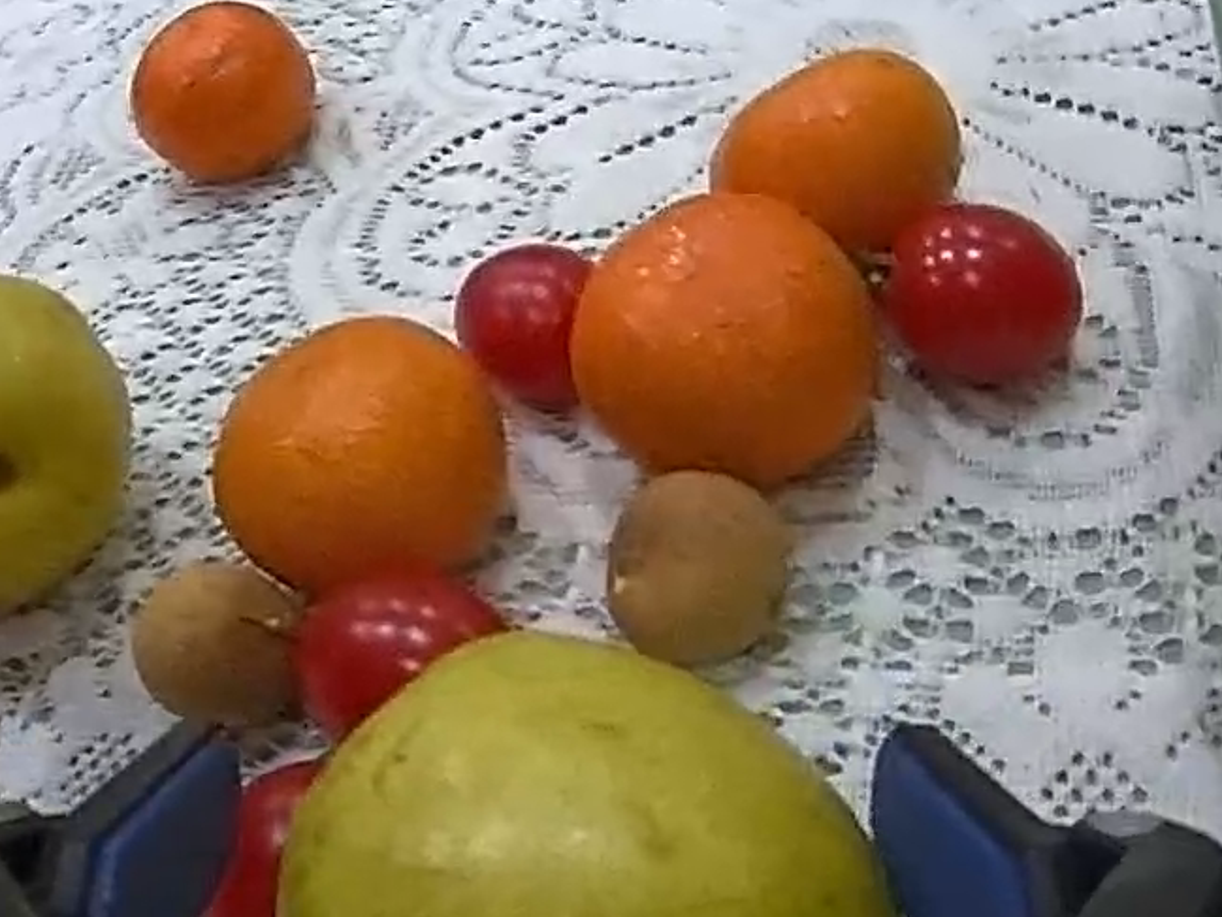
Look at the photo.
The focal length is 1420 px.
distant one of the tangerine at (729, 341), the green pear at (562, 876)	the tangerine
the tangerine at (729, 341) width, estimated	0.044 m
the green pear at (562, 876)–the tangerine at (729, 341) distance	0.104 m
